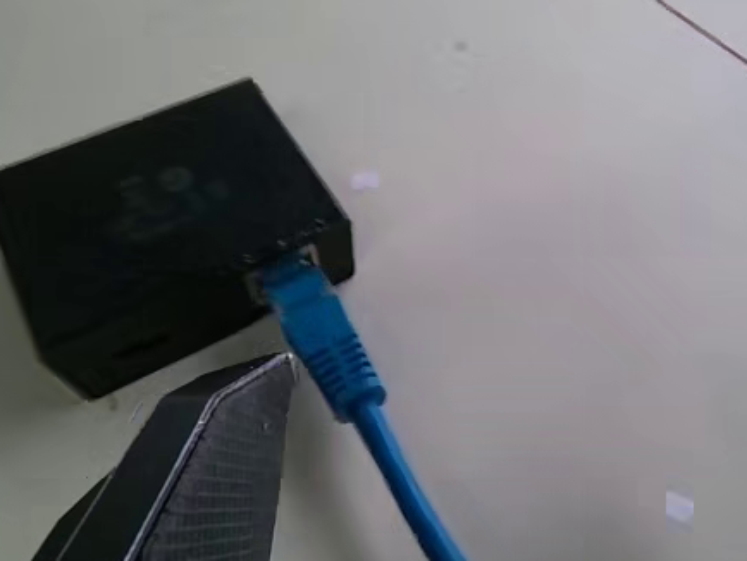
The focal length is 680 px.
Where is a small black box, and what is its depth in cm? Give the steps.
Location: (135, 233)
Edges: (18, 294), (321, 181)
Span in the image = √((321 − 18)² + (294 − 181)²) = 323 px
Physical span ≈ 6.0 cm
Distance from the camera = focal length × physical span / span in the image = 680 × 6.0 / 323 = 12.6 cm
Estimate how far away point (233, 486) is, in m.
0.074
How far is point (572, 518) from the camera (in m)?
0.126
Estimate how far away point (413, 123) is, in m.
0.182
